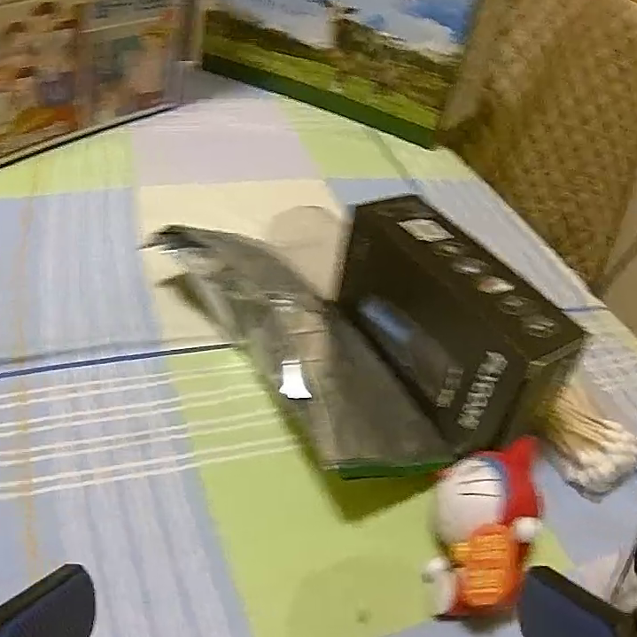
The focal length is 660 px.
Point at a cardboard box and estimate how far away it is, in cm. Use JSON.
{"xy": [477, 344], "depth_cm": 27.4}
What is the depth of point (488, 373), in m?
0.27
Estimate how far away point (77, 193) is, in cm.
42.5
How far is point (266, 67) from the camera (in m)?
0.59
